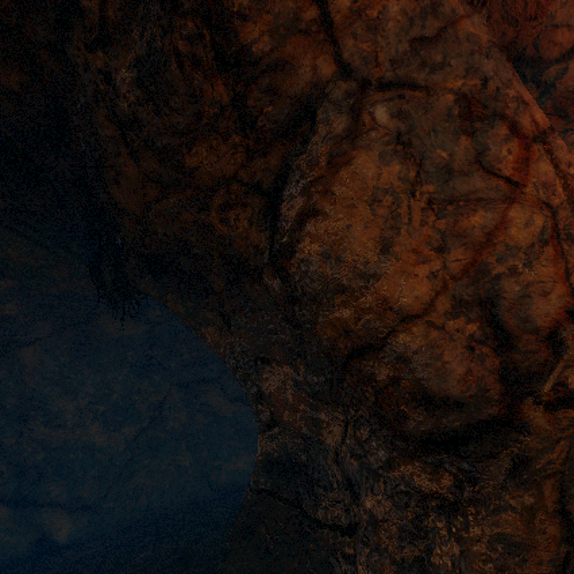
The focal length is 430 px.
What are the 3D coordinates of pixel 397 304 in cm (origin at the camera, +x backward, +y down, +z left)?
(-219, 9, -54)

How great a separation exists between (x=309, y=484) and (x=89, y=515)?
626cm

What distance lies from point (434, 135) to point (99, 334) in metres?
8.09

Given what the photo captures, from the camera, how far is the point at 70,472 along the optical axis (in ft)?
27.3

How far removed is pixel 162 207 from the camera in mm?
3175

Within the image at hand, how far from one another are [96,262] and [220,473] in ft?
18.7

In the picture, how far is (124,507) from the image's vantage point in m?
8.06

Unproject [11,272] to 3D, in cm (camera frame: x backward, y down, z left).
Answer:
(-653, -22, 438)

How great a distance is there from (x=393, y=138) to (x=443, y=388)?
1260mm

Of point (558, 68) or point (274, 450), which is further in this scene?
point (274, 450)

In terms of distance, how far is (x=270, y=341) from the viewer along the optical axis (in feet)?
13.8

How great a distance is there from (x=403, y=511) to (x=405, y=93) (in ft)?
7.66

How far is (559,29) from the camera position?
3.48 metres

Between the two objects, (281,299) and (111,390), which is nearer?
(281,299)

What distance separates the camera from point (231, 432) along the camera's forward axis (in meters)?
9.72

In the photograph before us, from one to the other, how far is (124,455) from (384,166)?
8657 mm

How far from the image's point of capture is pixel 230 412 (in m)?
9.87

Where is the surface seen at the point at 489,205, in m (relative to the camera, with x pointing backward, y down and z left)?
(-2.25, -0.39, -0.99)

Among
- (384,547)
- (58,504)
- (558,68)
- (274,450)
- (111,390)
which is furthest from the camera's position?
(111,390)

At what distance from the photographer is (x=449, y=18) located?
7.67ft

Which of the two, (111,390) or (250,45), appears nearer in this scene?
(250,45)

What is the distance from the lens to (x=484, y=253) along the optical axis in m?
2.25

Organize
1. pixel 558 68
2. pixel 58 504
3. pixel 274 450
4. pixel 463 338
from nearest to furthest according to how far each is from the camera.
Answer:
1. pixel 463 338
2. pixel 558 68
3. pixel 274 450
4. pixel 58 504
